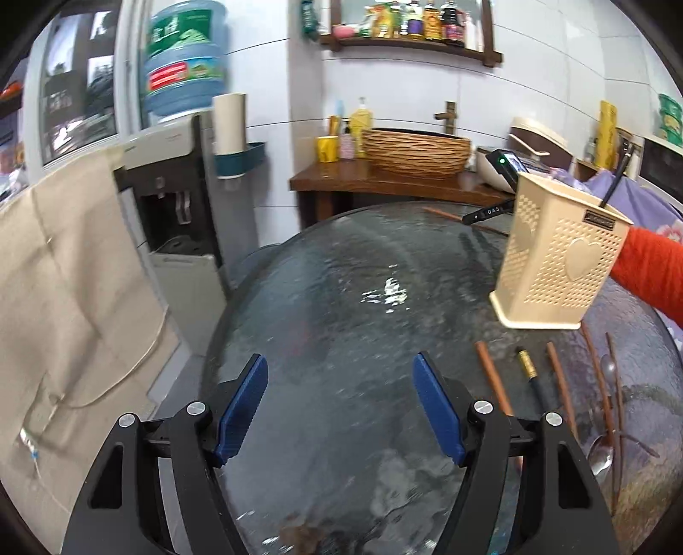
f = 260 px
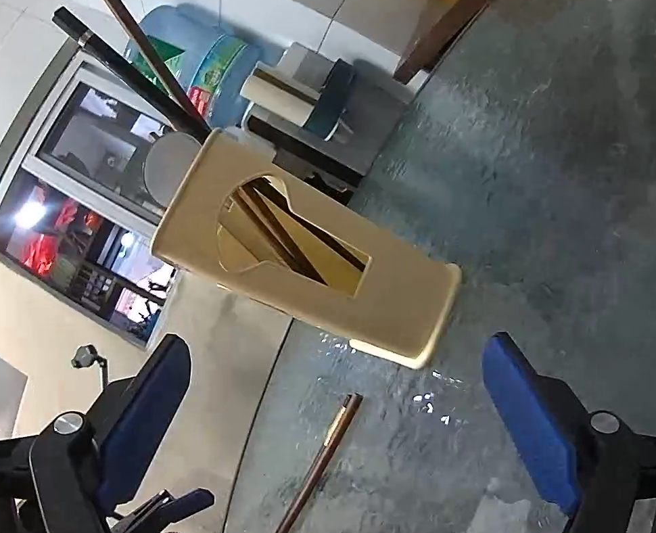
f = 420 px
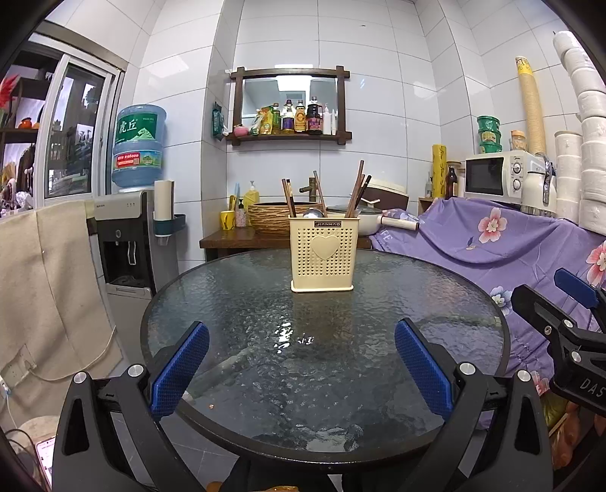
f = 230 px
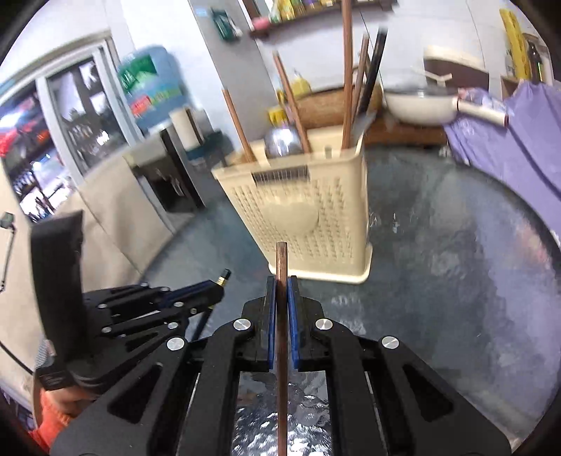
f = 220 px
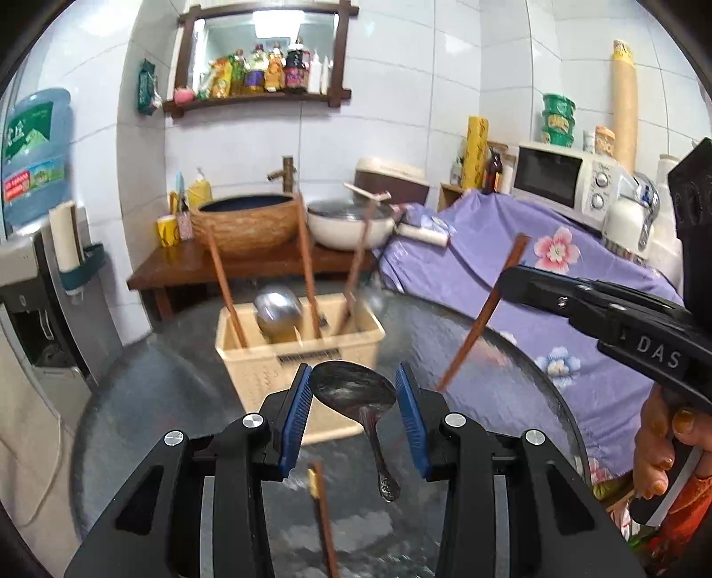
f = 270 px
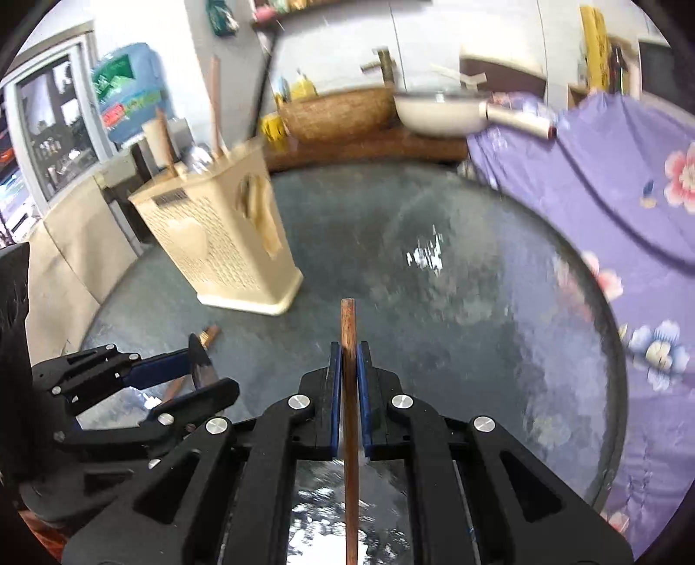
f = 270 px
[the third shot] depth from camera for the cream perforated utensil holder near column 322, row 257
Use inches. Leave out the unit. 18.3
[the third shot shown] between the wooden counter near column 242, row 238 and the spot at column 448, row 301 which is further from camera wooden counter near column 242, row 238
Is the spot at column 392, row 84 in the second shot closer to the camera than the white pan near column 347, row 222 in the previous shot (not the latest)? no
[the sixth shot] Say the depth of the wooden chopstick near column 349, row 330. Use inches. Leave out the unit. 5.1
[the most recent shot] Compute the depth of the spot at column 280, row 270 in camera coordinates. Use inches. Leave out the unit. 10.1
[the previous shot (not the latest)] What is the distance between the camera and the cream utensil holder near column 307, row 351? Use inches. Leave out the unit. 8.4
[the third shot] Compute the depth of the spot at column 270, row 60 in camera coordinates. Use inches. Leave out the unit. 45.7
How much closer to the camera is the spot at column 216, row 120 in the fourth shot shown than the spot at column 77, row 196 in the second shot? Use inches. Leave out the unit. 10.8
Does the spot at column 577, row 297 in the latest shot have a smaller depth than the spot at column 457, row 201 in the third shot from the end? yes
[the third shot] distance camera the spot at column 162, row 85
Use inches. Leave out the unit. 32.9
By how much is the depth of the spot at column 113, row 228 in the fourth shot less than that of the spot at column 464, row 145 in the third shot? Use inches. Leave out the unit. 9.7
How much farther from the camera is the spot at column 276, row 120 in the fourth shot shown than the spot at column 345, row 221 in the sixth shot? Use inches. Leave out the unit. 24.6
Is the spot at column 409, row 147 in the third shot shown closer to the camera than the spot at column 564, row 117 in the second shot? no
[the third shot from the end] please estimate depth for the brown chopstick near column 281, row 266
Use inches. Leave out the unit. 5.3
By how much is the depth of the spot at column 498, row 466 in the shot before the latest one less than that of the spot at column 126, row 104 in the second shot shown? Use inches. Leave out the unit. 45.8
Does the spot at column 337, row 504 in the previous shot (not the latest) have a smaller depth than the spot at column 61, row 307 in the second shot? yes
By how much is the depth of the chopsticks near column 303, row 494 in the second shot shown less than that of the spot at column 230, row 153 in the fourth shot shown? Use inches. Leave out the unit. 28.6
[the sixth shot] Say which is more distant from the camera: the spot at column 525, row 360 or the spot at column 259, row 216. spot at column 259, row 216
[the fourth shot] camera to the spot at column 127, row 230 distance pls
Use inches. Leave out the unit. 35.0
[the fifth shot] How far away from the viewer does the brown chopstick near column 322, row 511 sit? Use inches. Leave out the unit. 8.4
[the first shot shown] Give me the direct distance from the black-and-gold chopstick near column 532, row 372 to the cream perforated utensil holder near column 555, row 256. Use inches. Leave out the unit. 4.4
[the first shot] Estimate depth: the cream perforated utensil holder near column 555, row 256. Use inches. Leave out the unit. 7.3
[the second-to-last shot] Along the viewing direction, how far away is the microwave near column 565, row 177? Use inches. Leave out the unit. 25.8
